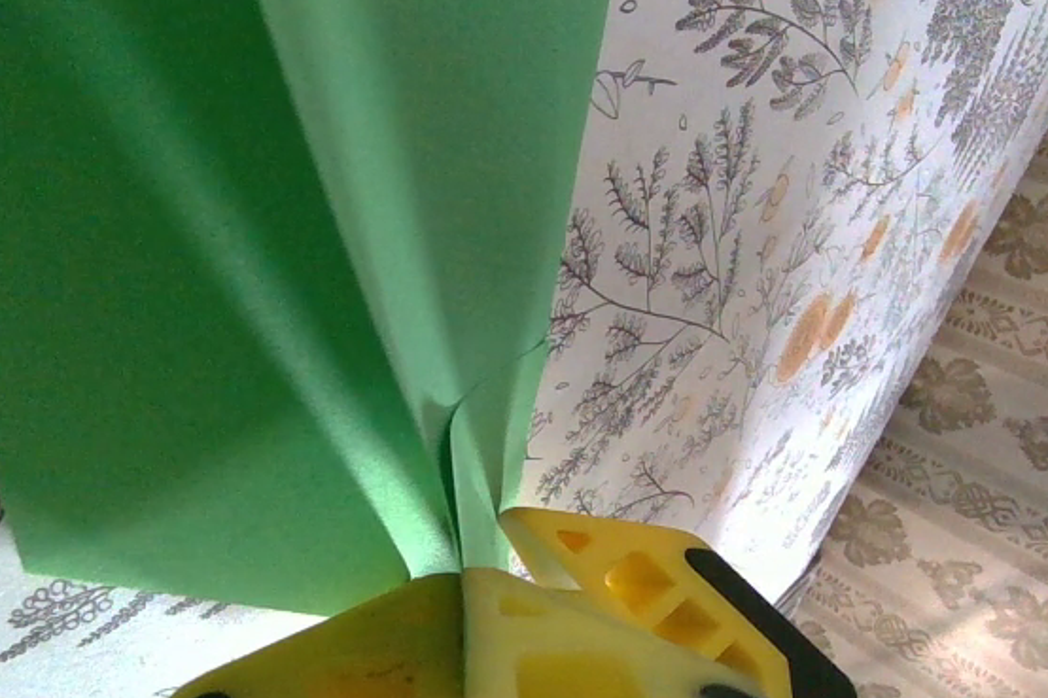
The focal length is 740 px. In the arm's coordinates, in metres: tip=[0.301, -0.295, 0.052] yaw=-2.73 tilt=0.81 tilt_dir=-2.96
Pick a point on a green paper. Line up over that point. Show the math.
Green paper: at (220, 224)
Going straight down, the gripper lands at: (320, 486)
Gap right in the picture ≈ -0.005 m
Gap up in the picture ≈ 0.045 m
Picture right, in the arm's axes = (cos(yaw), sin(yaw)) = (cos(-2.73), sin(-2.73)) = (-0.916, -0.400)
Picture up, in the arm's axes = (-sin(yaw), cos(yaw)) = (0.400, -0.916)
Move = gap right × picture right + gap up × picture up = -0.005 × (-0.916, -0.400) + 0.045 × (0.400, -0.916) = (0.023, -0.039) m
Goal = tip + move = (0.301, -0.295) + (0.023, -0.039) = (0.324, -0.334) m
Length of the move = √(0.023² + (-0.039)²) = 0.045 m
Lined up before the move (within 0.02 m)? 0.045 ≥ 0.02, so no
